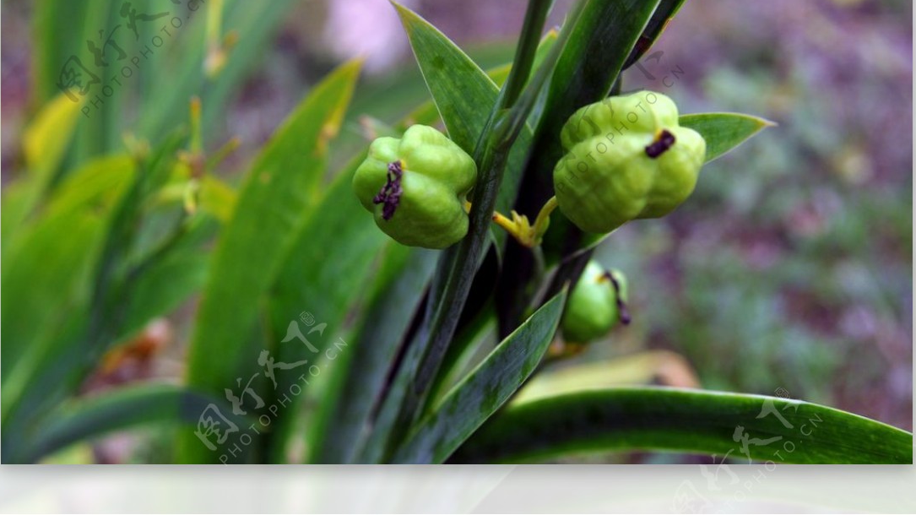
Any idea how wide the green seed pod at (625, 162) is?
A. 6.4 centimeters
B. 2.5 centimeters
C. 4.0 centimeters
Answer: B
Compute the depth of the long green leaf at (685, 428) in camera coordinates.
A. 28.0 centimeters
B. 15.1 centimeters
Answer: A
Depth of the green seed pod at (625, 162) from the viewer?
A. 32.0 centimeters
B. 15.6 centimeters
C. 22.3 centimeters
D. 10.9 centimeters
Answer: C
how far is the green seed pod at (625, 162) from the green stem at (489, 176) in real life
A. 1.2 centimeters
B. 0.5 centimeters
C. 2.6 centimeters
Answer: C
